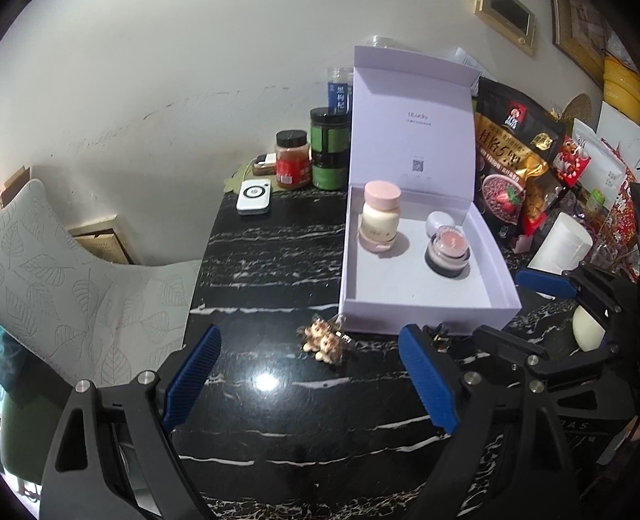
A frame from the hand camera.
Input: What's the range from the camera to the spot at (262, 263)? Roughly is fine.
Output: 35 cm
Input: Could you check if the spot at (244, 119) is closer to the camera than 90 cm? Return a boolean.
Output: True
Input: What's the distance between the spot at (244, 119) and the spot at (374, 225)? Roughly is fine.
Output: 40 cm
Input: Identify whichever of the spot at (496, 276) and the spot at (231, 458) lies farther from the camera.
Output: The spot at (496, 276)
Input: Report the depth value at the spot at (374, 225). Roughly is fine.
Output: 33 cm
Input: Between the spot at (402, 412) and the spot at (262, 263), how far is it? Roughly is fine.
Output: 27 cm
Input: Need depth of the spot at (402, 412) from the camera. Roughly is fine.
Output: 21 cm
